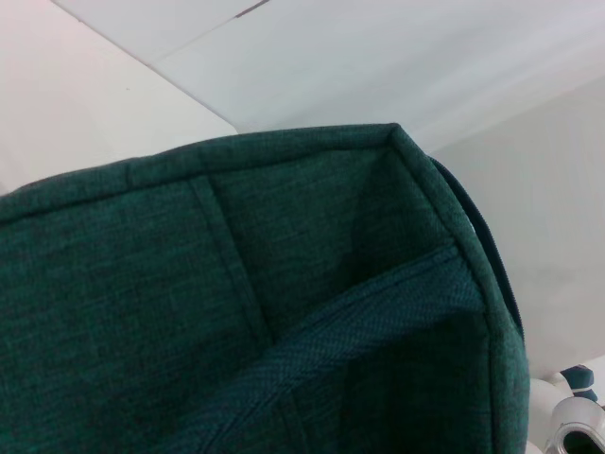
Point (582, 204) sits 1.42 m from the camera.
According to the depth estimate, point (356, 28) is 0.64 m from the camera.
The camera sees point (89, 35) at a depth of 0.47 m.
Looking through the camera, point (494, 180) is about 1.42 m away.
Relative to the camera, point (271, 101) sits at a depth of 0.75 m.
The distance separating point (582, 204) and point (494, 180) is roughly 0.22 m.
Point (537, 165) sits 1.41 m from the camera.
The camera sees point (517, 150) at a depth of 1.41 m.
